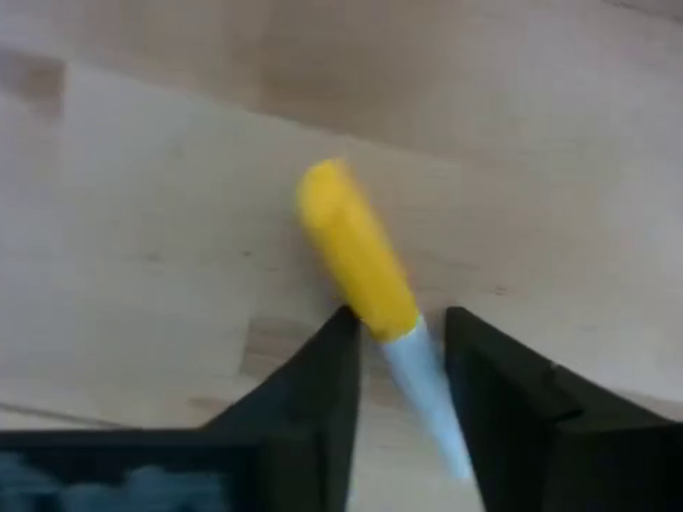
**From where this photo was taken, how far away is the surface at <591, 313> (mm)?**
103 millimetres

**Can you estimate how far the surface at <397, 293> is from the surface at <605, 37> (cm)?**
6.3 centimetres

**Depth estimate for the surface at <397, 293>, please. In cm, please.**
9.8 centimetres

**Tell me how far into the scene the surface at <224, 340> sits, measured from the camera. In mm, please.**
108 millimetres

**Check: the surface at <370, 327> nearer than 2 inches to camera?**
no

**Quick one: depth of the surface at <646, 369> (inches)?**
4.3 inches

